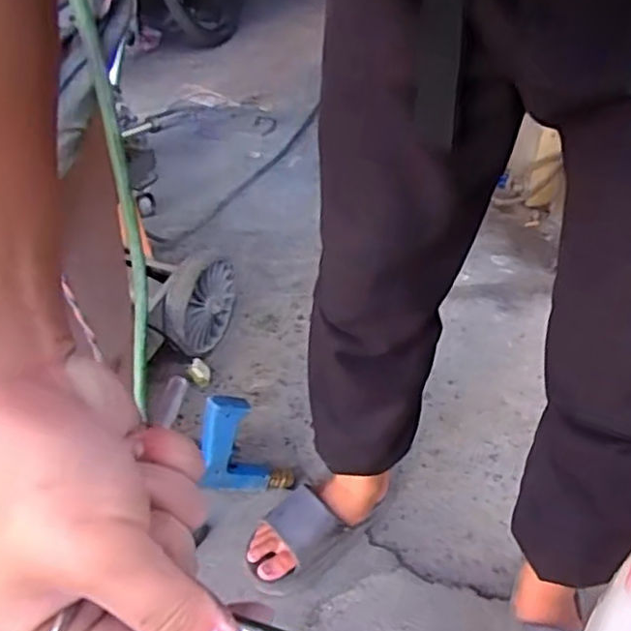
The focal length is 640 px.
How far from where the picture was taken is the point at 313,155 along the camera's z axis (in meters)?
1.798

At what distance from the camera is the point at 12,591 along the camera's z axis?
19.7 cm

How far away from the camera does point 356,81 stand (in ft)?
1.865

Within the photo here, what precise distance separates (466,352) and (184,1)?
5.330 ft

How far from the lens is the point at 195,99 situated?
2.203m

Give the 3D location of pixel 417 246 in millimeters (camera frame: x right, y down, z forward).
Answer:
(103, -64, 631)

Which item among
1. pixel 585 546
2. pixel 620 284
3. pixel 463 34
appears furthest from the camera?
pixel 585 546

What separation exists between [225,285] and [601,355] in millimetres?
821

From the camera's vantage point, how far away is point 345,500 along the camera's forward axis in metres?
0.902

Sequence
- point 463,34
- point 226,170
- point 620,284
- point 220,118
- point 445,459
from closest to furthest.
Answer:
point 463,34 < point 620,284 < point 445,459 < point 226,170 < point 220,118

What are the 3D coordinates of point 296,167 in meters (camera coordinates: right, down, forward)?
(-0.038, -0.373, 1.751)

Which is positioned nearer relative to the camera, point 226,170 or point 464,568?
point 464,568

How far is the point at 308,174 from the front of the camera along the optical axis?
5.691 feet

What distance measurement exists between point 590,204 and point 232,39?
2.043m

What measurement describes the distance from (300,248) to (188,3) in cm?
118.4

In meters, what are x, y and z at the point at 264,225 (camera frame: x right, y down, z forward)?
(-0.111, -0.203, 1.591)

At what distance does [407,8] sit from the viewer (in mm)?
491

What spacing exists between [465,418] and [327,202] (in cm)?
58.5

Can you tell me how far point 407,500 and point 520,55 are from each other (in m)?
0.722

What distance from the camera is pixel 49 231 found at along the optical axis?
0.258 metres

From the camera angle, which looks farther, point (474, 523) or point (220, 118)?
point (220, 118)

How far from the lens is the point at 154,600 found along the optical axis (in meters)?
0.194
